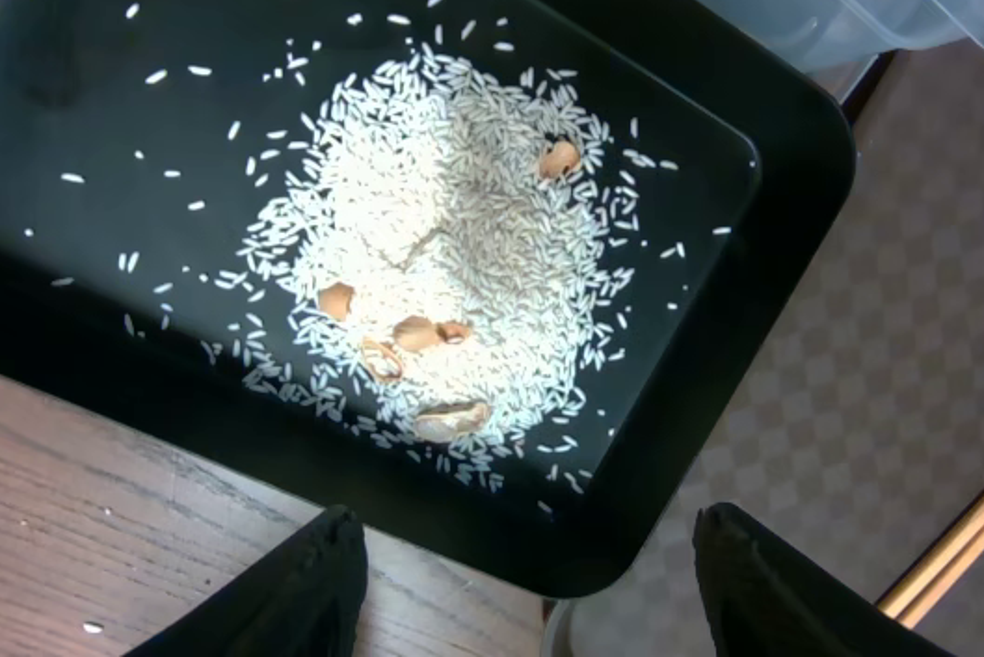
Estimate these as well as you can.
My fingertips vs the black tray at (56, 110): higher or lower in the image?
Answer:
lower
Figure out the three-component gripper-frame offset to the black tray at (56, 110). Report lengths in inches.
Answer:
left 6 in, up 2 in, forward 5 in
